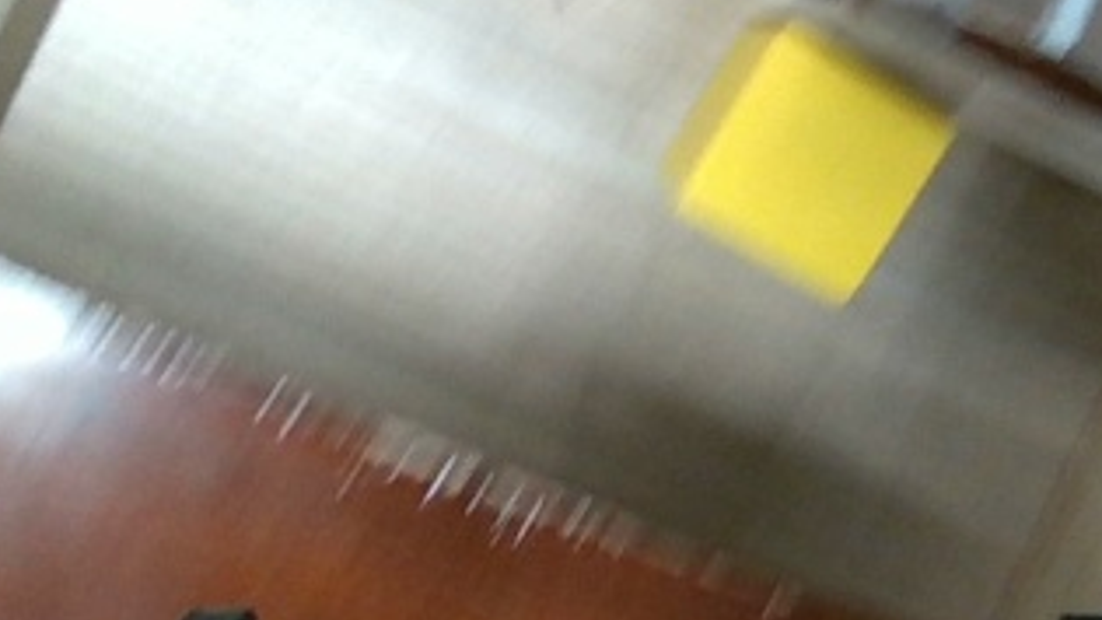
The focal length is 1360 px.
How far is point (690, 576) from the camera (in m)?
0.279
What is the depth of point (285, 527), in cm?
26.4
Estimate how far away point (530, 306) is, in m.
0.351
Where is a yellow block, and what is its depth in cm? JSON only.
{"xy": [809, 152], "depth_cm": 31.2}
